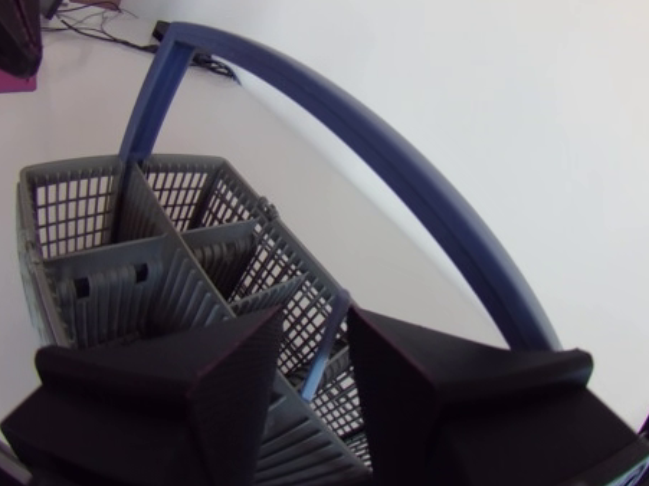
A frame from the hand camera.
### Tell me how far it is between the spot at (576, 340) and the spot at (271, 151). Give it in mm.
698 millimeters

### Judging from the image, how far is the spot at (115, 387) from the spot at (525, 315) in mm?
86 millimeters

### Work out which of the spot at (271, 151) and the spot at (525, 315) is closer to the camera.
the spot at (525, 315)

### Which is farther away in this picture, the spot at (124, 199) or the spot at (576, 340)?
the spot at (576, 340)

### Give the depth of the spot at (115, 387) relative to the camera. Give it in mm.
37 millimeters

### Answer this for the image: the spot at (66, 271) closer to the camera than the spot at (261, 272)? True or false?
true

